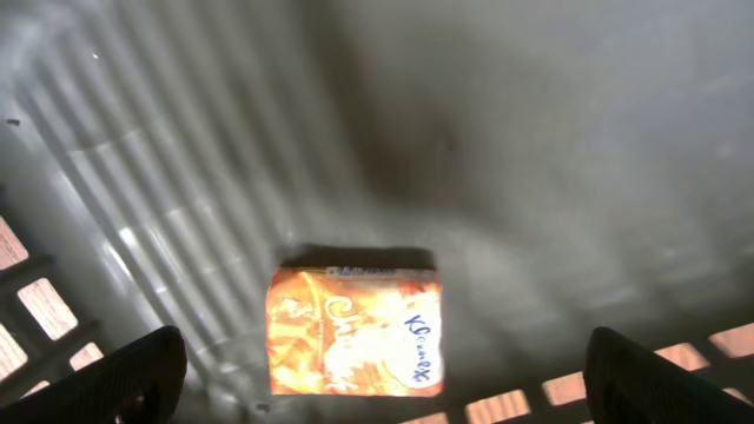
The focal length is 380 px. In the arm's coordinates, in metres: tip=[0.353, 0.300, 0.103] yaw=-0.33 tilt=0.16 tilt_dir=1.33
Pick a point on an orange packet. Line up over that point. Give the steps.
Orange packet: at (351, 316)
Spot straight below the gripper: (378, 234)
Gap right in the picture ≈ -0.010 m
Gap up in the picture ≈ -0.027 m
Picture right, in the arm's axes = (cos(yaw), sin(yaw)) = (cos(-0.33), sin(-0.33)) = (0.946, -0.324)
Picture up, in the arm's axes = (-sin(yaw), cos(yaw)) = (0.324, 0.946)
Move = gap right × picture right + gap up × picture up = -0.010 × (0.946, -0.324) + (-0.027) × (0.324, 0.946) = (-0.018, -0.022) m
New position = tip + move = (0.353, 0.300) + (-0.018, -0.022) = (0.335, 0.278) m
Distance to move = √((-0.018)² + (-0.022)²) = 0.028 m
Already lined up (within 0.02 m)? 0.028 ≥ 0.02, so no
